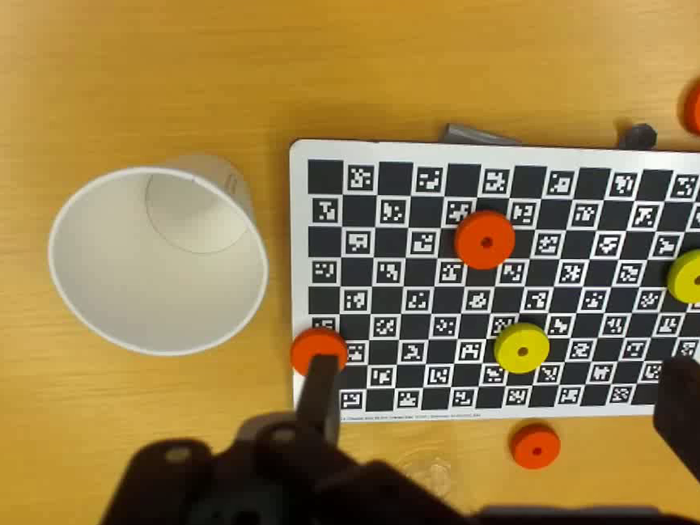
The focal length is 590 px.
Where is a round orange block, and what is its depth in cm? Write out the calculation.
Location: (485, 235)
Edges: (455, 239), (514, 239)
Span in pixels = 514 − 455 = 59 px
Physical span ≈ 3.6 cm
Depth = focal length × physical span / span in pixels = 590 × 3.6 / 59 = 36.0 cm
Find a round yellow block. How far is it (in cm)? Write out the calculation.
Location: (520, 346)
Edges: (496, 360), (545, 335)
Span in pixels = √((545 − 496)² + (360 − 335)²) = 55 px
Physical span ≈ 3.6 cm
Depth = focal length × physical span / span in pixels = 590 × 3.6 / 55 = 38.6 cm
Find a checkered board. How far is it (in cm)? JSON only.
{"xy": [610, 209], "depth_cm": 36.7}
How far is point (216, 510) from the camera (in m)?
0.110
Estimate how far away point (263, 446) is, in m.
0.111
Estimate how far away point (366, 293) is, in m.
0.376
